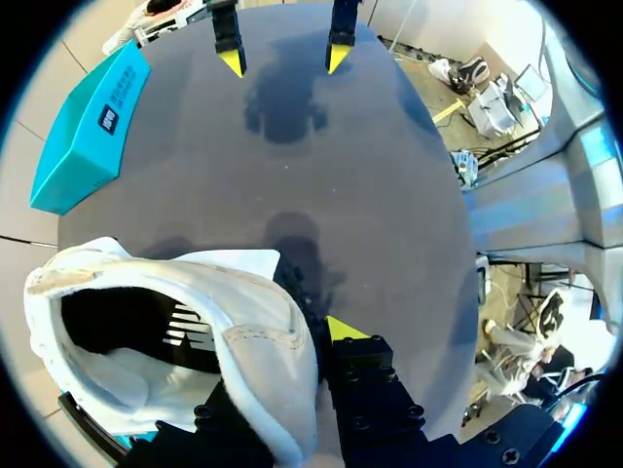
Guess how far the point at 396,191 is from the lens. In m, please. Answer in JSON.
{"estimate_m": 0.292}

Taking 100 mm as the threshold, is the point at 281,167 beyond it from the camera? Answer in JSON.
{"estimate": true}

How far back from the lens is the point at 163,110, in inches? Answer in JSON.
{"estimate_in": 10.9}

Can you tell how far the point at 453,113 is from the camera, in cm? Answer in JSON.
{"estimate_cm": 127.5}

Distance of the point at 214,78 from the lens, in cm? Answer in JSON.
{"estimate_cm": 29.1}

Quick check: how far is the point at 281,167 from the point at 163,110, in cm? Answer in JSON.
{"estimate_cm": 30.2}

